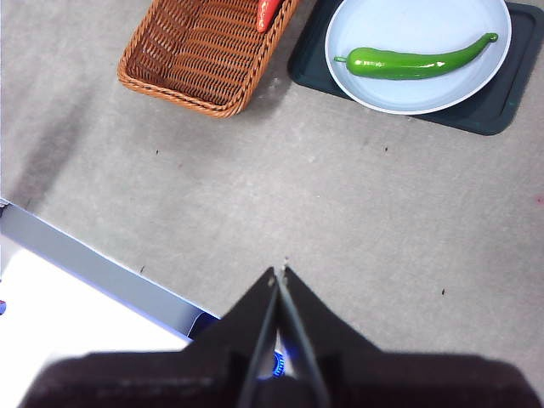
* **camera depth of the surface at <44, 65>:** 62.3 centimetres
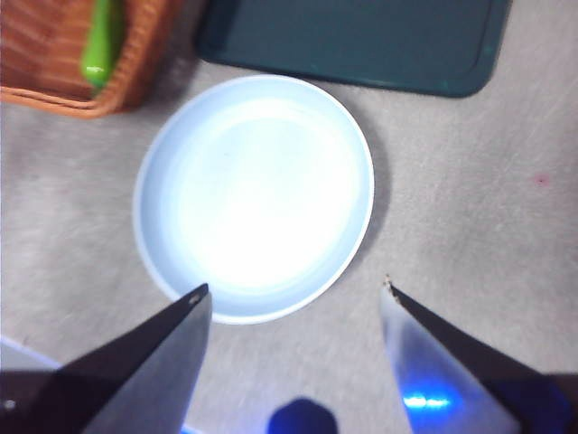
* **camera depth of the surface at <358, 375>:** 29.1 centimetres
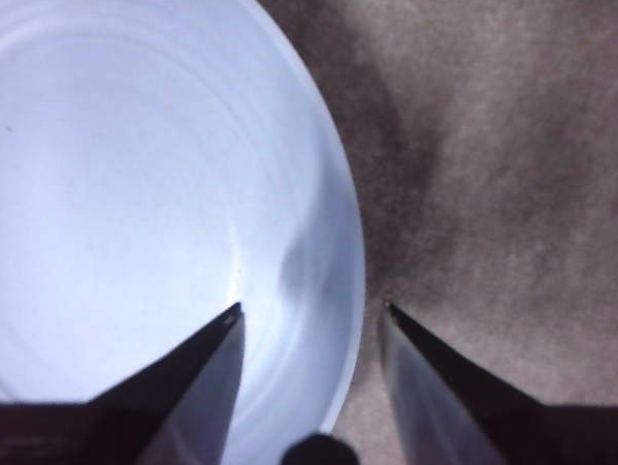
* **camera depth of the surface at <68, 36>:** 15.0 centimetres
